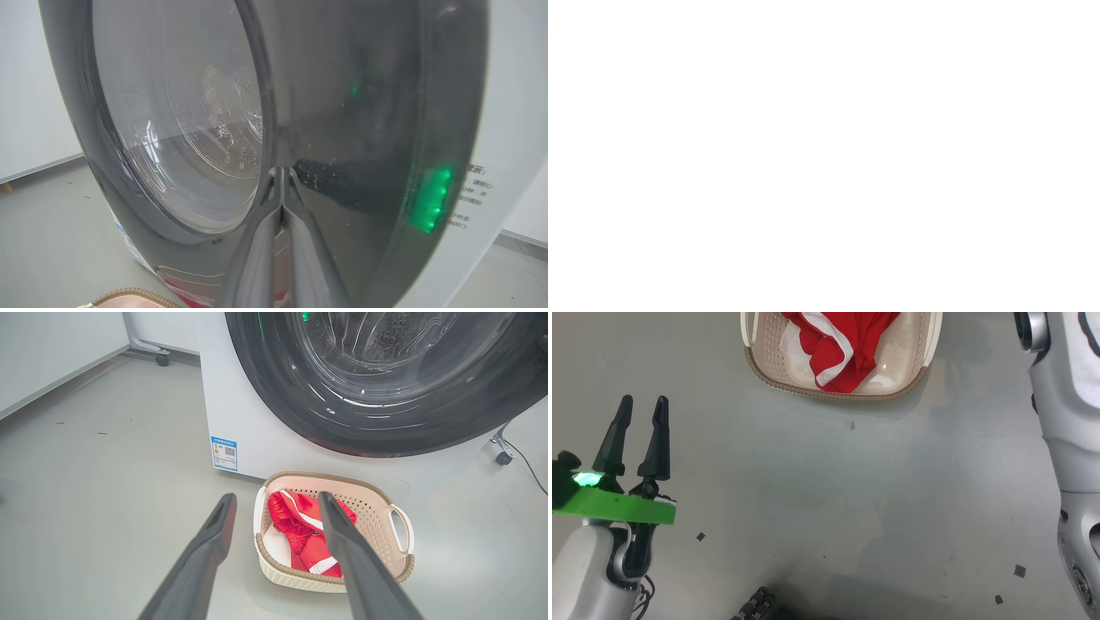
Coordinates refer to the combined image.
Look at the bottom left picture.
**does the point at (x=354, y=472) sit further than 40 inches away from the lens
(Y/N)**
N

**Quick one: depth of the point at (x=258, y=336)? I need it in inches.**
approximately 11.4 inches

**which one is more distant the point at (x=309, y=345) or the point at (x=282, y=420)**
the point at (x=282, y=420)

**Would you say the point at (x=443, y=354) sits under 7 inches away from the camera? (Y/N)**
N

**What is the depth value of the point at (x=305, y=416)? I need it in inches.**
approximately 14.2 inches

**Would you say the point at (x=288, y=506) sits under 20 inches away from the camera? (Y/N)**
Y

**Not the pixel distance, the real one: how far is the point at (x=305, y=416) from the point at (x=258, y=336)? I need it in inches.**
approximately 5.7 inches

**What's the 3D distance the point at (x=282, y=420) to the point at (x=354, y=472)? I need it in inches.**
approximately 7.9 inches

